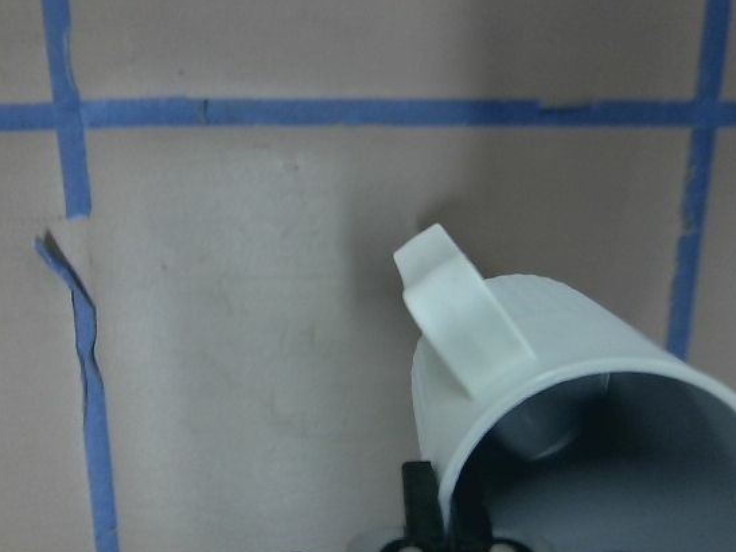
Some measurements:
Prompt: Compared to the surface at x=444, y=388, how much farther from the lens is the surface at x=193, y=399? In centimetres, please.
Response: 10.3cm

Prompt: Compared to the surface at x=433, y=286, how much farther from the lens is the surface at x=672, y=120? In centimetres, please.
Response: 9.2cm

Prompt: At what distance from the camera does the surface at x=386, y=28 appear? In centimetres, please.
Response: 24.0cm

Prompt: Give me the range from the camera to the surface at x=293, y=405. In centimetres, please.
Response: 27.2cm

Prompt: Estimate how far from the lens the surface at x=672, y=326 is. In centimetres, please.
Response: 26.4cm

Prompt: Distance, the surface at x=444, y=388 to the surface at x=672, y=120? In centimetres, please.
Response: 15.9cm

